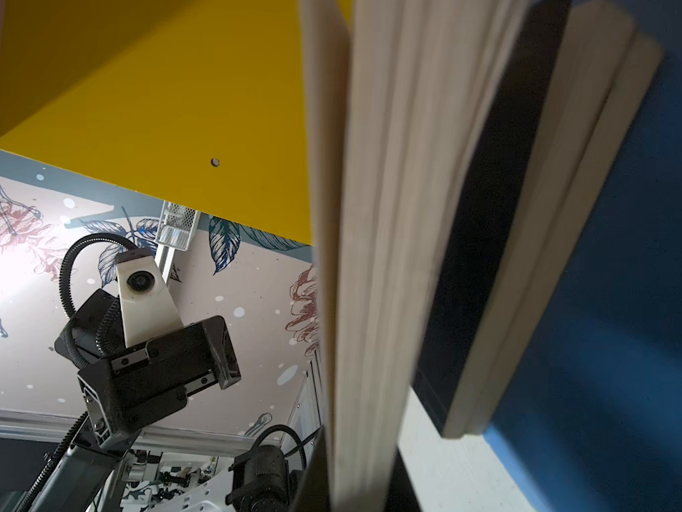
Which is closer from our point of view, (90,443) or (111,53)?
(111,53)

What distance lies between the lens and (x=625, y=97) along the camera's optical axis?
8.9 cm

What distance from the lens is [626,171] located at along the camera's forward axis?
0.308 ft

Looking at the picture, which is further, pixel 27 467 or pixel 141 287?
pixel 27 467

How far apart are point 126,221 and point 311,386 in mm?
494

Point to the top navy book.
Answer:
(376, 262)

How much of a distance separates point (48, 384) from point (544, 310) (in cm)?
95.0

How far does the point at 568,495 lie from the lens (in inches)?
3.52

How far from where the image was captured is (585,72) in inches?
3.26

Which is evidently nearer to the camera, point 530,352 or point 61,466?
point 530,352

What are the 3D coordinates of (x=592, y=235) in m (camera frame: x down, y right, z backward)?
(-0.006, 0.077, -0.099)

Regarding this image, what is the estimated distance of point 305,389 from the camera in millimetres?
804

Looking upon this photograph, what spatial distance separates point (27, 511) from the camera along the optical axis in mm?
420

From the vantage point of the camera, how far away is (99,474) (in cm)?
40.8

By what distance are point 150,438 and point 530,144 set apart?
3.152ft

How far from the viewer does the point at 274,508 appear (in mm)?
466

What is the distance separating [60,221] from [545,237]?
78.8 cm

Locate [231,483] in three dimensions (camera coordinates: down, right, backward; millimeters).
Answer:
(297, -152, -485)
